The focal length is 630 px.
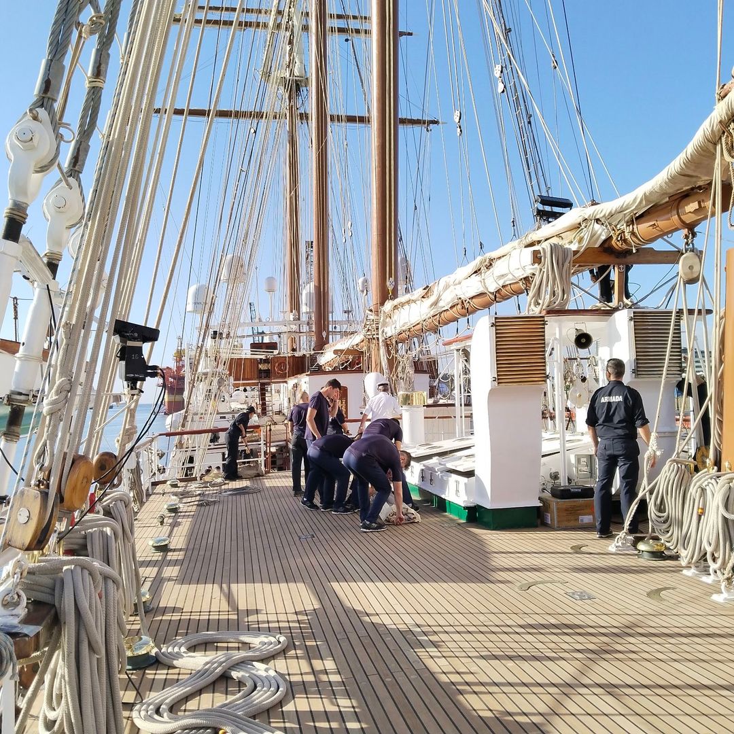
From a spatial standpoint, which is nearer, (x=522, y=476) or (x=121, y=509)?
(x=121, y=509)

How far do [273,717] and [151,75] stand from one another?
9.31 ft

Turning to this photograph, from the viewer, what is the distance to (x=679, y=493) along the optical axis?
4473 mm

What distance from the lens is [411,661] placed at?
9.59 ft

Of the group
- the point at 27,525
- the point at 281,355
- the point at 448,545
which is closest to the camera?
the point at 27,525

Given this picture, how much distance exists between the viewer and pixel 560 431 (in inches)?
235

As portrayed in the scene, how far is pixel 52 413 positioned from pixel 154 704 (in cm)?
124

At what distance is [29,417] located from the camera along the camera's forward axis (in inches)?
250

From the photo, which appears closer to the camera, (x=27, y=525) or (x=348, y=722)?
(x=27, y=525)

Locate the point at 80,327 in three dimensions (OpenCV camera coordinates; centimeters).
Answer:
(-111, -15, 245)

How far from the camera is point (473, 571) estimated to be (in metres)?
4.36

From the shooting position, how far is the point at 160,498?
8.16 meters

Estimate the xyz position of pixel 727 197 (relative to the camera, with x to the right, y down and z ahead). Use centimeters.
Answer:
(232, -109, 405)

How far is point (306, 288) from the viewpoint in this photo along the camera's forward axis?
2727 cm

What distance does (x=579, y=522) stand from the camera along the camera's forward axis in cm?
561

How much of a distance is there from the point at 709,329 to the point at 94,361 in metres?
5.30

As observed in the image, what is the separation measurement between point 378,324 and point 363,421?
137 inches

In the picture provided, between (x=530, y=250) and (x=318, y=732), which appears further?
(x=530, y=250)

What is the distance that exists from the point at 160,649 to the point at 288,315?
66.2 ft

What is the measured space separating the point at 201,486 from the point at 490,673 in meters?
6.97

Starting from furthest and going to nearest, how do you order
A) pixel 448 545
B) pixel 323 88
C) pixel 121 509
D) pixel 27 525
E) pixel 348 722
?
pixel 323 88, pixel 448 545, pixel 121 509, pixel 348 722, pixel 27 525

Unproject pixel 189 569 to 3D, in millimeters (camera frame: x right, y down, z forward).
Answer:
(-1330, 1513, 4715)

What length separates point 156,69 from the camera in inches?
115
